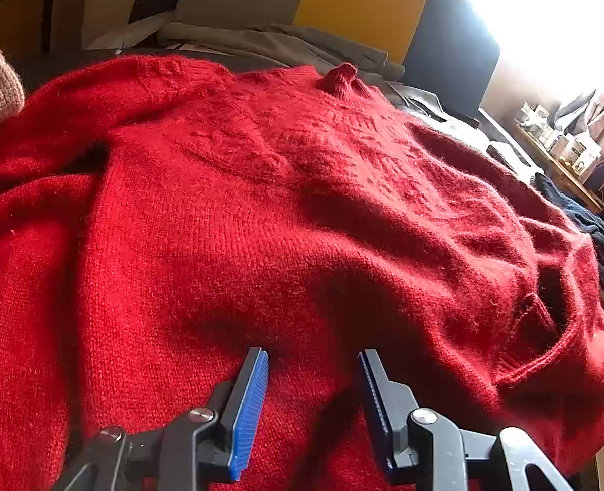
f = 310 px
the red knitted sweater near [242, 224] further from lens than the cluttered wooden shelf near [565, 149]
Yes or no?
no
Tell me the distance from the camera to the spot at pixel [275, 415]. Give it in centimetres. Number only.
10.8
Compute the depth of the spot at pixel [238, 169] in camera coordinates. Give it in centimetres. Number only.
20.1
camera to the spot at pixel [367, 150] distance pls
Give it in centimetres. Number only.
26.6
